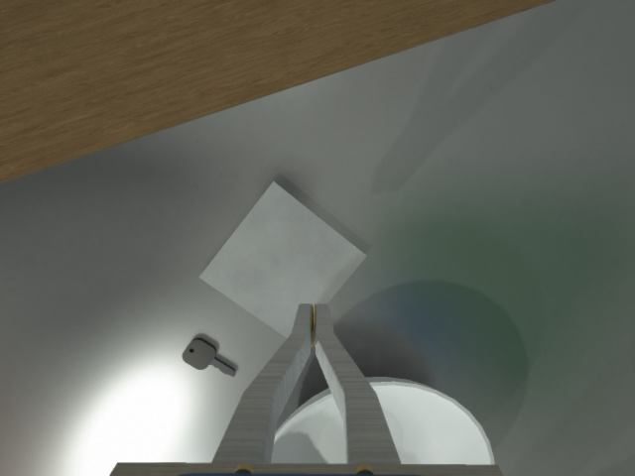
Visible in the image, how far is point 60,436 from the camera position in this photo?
0.254 metres

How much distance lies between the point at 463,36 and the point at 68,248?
1.131 feet

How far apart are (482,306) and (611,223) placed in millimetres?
137

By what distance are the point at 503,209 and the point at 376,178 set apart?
11.5 centimetres

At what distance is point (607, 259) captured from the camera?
27.4 centimetres

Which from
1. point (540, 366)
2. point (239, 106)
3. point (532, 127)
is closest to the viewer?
point (239, 106)

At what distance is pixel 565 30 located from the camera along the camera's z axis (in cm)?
23.7

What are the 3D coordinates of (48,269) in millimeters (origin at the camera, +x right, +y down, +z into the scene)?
(-208, 24, 231)

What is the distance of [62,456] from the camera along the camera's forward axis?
0.257 m

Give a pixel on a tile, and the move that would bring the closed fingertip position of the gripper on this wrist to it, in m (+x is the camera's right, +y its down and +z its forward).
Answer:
(282,261), offset (-0.026, -0.029, 0.054)

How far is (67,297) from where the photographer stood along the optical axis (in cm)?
23.6

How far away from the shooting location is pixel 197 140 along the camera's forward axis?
8.87 inches

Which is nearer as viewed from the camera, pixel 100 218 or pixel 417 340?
pixel 100 218

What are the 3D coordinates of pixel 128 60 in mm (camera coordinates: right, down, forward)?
(-651, -610, 1030)

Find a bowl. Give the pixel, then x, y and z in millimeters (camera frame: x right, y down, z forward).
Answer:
(408, 419), at (84, 169, 277)

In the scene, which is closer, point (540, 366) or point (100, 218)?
point (100, 218)

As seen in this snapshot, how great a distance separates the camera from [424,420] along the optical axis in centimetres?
27.3

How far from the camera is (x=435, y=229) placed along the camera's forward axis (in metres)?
0.254

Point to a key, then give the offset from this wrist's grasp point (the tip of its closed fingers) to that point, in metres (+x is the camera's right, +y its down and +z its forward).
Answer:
(204, 356), offset (-0.092, 0.052, 0.063)

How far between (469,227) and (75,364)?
34.8 centimetres
